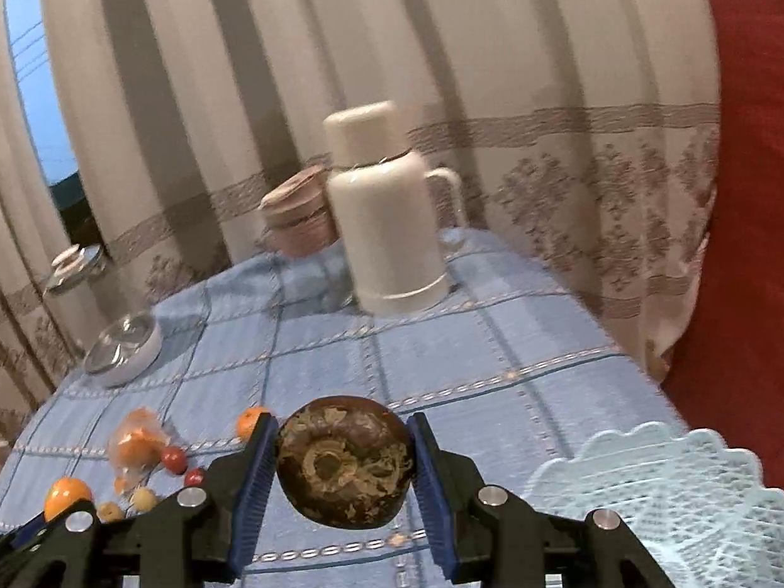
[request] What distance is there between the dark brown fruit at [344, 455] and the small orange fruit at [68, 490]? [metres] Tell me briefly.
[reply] About 0.220 m, straight-line.
